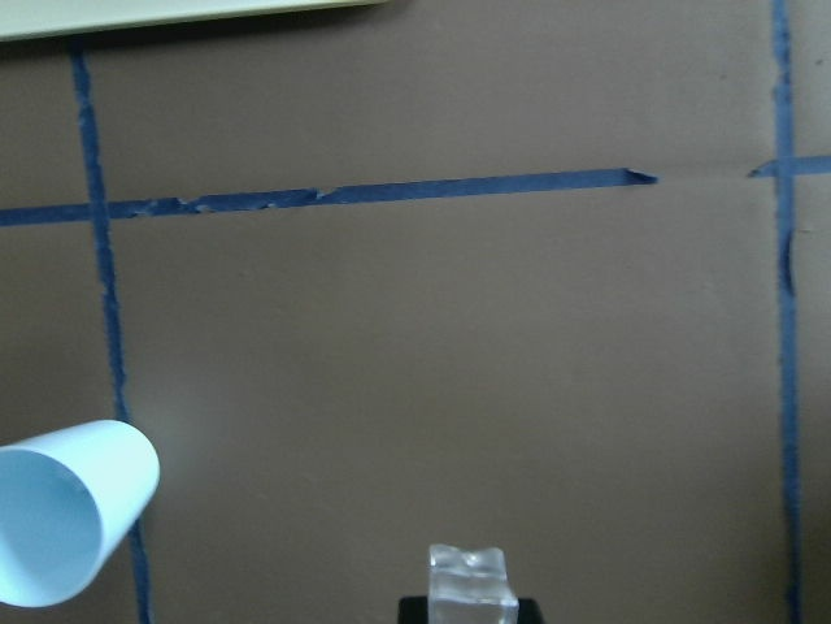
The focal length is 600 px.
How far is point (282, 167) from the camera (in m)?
0.34
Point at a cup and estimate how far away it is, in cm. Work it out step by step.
Location: (49, 566)
Edges: (79, 425), (79, 592)
Span in the image = 592 - 425 = 167 px
Real span: about 8.6 cm
Depth = focal length * real span / span in the image = 600 * 8.6 / 167 = 30.9 cm
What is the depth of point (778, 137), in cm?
34.1
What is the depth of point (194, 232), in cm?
34.6
